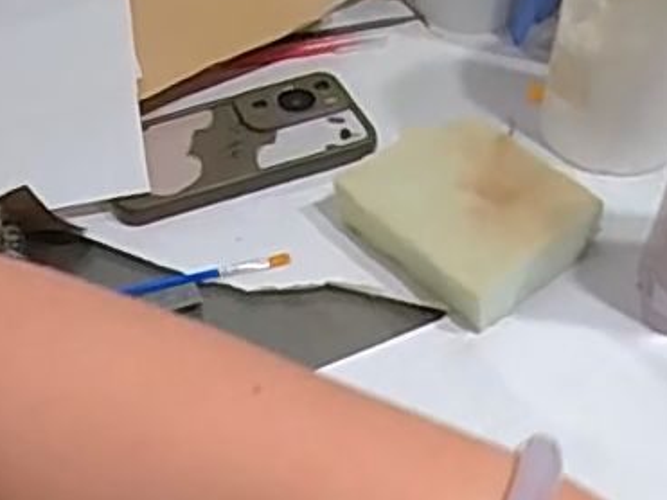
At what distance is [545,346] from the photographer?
1.691 ft

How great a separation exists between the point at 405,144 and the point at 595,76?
0.107 m

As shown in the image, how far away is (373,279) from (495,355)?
76mm

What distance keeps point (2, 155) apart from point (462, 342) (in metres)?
0.351

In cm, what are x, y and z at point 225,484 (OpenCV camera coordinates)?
(-3.0, 6.5, 27.8)

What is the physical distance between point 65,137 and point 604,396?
39.5 cm

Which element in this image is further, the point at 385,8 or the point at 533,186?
the point at 385,8

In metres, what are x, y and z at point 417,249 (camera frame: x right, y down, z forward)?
(0.042, 0.000, 0.523)

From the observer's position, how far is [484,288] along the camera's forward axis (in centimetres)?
50.5

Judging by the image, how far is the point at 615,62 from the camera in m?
0.558

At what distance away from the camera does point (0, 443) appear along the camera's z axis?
0.889 feet

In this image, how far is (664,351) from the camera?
51.7 centimetres

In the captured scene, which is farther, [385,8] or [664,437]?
[385,8]

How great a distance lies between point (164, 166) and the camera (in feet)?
1.941

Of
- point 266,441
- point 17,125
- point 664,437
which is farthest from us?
point 17,125

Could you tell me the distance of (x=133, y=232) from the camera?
578 mm

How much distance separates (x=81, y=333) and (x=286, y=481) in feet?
0.236

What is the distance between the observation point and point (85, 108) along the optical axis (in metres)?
0.675

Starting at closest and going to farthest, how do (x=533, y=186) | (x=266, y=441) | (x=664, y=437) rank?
(x=266, y=441)
(x=664, y=437)
(x=533, y=186)

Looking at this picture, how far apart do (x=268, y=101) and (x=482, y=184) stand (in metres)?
0.153

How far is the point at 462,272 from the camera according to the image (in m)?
0.508

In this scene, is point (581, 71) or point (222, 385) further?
point (581, 71)

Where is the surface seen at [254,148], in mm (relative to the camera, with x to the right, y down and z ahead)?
(-48, -61, 604)
